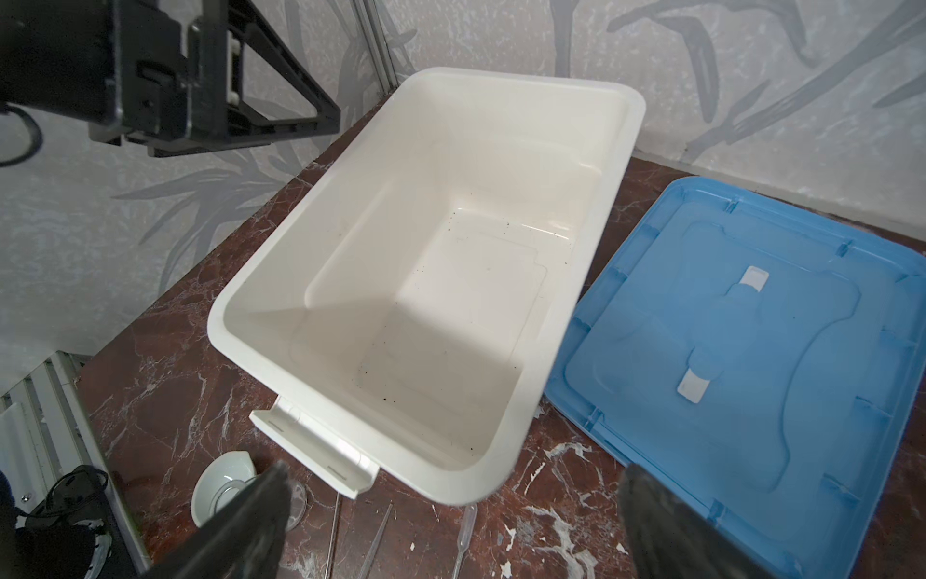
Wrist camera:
can you tell me if the small white round dish at (226, 475) is down or up from the white tub at (393, 312) in the picture? Answer: down
Pretend the robot grabs the white tub at (393, 312) and brings it to the small white round dish at (226, 475). Does the gripper carry it left or right in the frame? Answer: left
